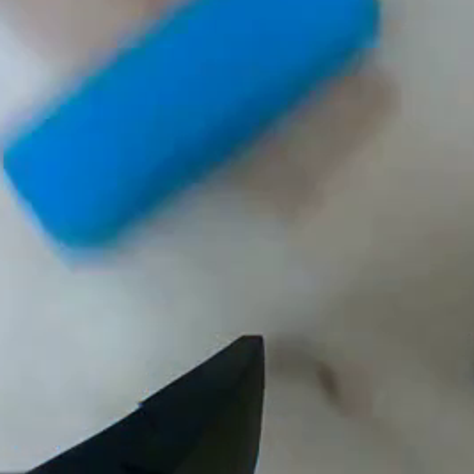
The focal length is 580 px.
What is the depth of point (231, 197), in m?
0.113
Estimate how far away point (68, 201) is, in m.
0.100
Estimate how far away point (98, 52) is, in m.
0.118
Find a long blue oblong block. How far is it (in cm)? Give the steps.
Pixel: (228, 64)
Edge pixels: (149, 33), (240, 147)
Span in pixels = √((240 − 149)² + (147 − 33)²) = 146 px
Physical span ≈ 2.5 cm
Distance = focal length × physical span ÷ span in pixels = 580 × 2.5 ÷ 146 = 9.9 cm
